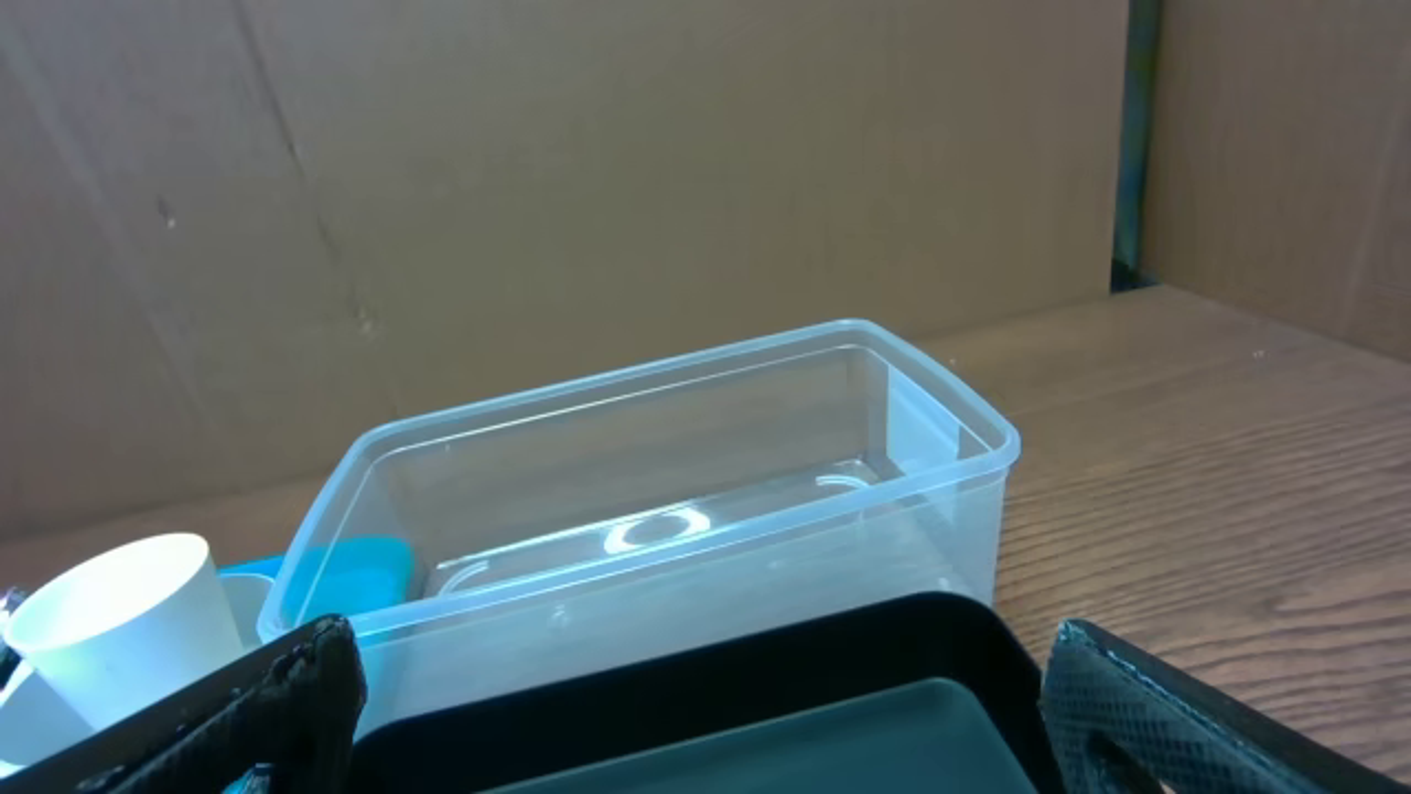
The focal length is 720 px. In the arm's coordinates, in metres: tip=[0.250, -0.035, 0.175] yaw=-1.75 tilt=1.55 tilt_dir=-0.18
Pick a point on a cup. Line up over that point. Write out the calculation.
Cup: pixel (124, 631)
Where the gripper would land: below the image
Error right in the image: about -0.258 m
Error up in the image: about 0.149 m
Image right, in the arm's axes = (cos(yaw), sin(yaw)) = (cos(-1.75), sin(-1.75)) = (-0.178, -0.984)
Image up, in the arm's axes = (-sin(yaw), cos(yaw)) = (0.984, -0.178)
Move = error right * image right + error up * image up = -0.258 * (-0.178, -0.984) + 0.149 * (0.984, -0.178) = (0.193, 0.227) m
Target = tip + move = (0.250, -0.035) + (0.193, 0.227) = (0.443, 0.192) m
Length of the move = sqrt(0.193^2 + 0.227^2) = 0.298 m
Lined up to begin with (within 0.02 m)? 0.298 >= 0.02, so no
